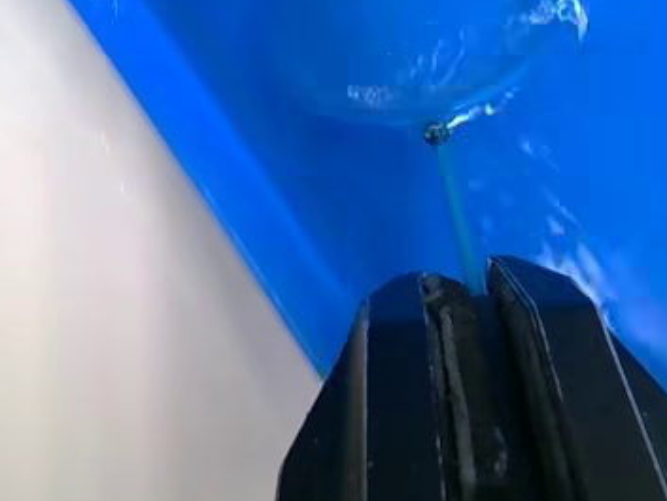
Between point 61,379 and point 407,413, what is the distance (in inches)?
4.11

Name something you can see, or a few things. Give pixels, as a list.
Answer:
- net [429,50]

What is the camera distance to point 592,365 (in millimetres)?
62

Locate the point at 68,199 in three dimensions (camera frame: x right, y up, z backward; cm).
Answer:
(-5.2, 1.0, -15.1)

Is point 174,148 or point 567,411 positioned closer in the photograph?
point 567,411

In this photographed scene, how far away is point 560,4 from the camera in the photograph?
159mm

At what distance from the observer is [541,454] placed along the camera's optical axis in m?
0.060

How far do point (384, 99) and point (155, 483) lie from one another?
0.279 ft

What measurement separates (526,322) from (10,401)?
115mm

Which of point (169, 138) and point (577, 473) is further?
point (169, 138)

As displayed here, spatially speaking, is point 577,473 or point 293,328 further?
point 293,328

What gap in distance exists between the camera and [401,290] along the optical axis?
0.079 m

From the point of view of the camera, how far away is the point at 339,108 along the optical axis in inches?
5.76

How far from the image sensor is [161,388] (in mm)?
143

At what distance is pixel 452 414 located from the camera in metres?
0.063

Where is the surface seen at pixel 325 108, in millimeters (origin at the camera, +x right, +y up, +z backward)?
(-1, 28, -146)

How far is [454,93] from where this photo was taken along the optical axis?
0.148 meters

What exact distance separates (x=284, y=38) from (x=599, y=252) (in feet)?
0.250
